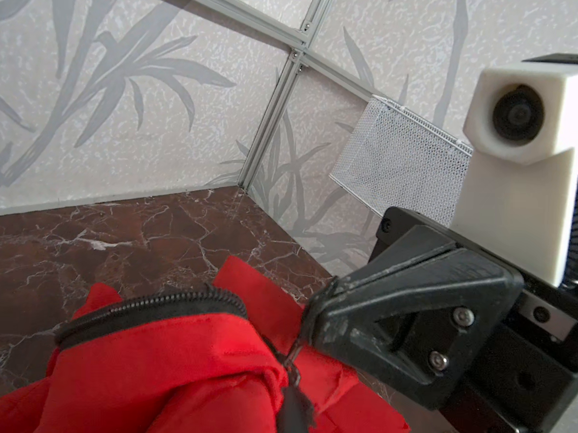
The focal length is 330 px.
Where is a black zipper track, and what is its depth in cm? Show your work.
Pixel: (120, 316)
Endpoints: (57, 330), (241, 299)
Size in the image = √((241 − 57)² + (330 − 299)²) = 187 px
True size ≈ 5.7 cm
Distance = focal length × true size ÷ size in the image = 330 × 5.7 ÷ 187 = 10.1 cm
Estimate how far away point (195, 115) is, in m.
0.730
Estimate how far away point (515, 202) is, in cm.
14.3
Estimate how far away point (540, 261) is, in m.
0.140
